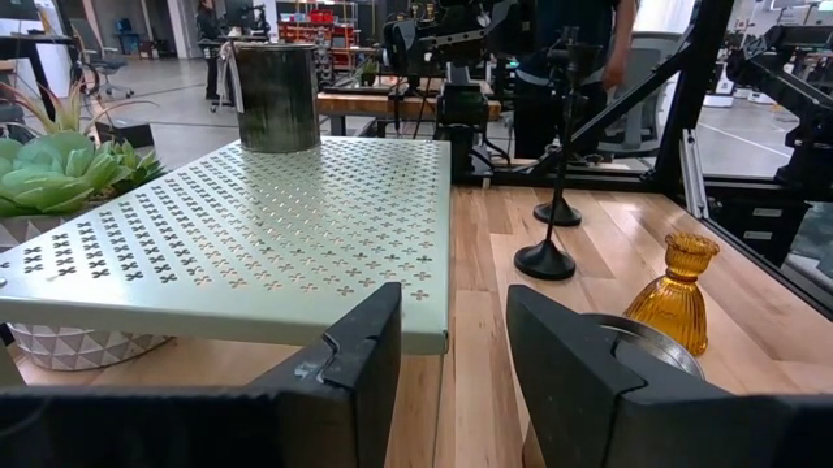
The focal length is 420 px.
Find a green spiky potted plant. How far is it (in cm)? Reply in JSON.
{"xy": [61, 174], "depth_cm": 28.4}
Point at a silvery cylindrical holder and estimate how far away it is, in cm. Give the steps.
Pixel: (276, 65)
Opposite edges: (238, 99), (316, 95)
Size in the image = √((316 − 238)² + (99 − 95)²) = 78 px
Physical size ≈ 7.0 cm
Distance = focal length × physical size ÷ size in the image = 420 × 7.0 ÷ 78 = 37.7 cm
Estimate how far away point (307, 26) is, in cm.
481.5
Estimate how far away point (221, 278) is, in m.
0.190
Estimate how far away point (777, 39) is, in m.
0.760
